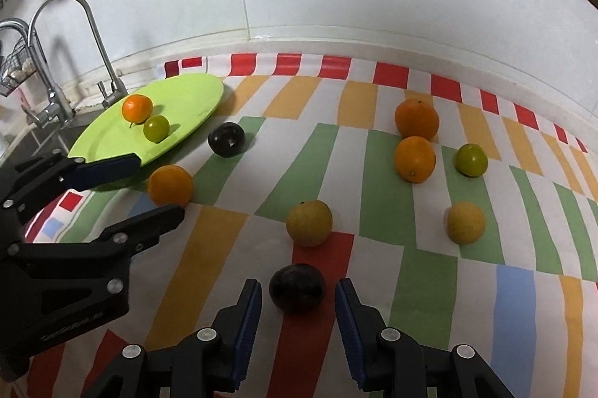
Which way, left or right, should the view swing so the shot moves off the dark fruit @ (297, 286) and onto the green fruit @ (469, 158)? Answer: right
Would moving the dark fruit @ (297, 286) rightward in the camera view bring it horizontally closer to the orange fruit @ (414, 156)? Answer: yes
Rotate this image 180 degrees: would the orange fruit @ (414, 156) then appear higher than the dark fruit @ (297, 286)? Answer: no
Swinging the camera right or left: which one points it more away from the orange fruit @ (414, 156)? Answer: left
